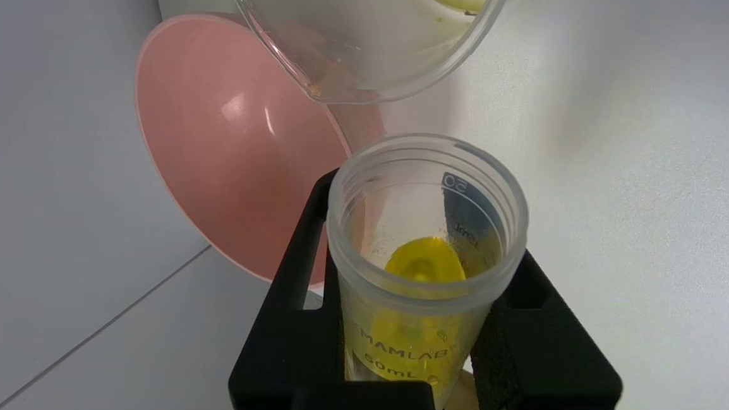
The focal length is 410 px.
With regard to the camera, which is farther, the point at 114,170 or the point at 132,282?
the point at 132,282

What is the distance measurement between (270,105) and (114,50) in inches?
4.42

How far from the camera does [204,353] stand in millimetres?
475

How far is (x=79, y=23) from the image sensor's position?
0.242 metres

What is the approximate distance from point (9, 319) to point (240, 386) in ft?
0.981

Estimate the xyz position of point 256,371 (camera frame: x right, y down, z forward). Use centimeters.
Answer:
(-1.8, 2.8, 6.8)

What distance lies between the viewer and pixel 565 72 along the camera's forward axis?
0.186 metres

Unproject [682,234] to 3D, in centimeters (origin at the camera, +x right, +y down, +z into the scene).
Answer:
(15.2, 1.4, 19.4)

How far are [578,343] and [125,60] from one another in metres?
0.312

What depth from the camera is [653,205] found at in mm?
194

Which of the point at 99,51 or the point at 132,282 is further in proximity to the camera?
the point at 132,282

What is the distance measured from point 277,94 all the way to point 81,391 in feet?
0.982

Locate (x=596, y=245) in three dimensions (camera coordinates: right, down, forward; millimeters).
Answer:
(125, 22, 220)

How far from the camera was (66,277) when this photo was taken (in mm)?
292

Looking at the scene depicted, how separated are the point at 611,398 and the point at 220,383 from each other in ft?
1.821

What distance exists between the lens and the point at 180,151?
25.0 centimetres

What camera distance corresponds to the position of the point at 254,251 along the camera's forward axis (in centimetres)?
25.7

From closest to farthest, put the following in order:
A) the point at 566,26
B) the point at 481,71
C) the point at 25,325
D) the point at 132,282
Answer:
the point at 566,26
the point at 481,71
the point at 25,325
the point at 132,282

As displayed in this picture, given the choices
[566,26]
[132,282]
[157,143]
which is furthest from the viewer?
[132,282]

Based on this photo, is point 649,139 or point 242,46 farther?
point 242,46

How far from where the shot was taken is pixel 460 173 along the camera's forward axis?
10.1 cm

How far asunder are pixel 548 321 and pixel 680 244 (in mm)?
170

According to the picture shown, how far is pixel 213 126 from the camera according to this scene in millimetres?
258
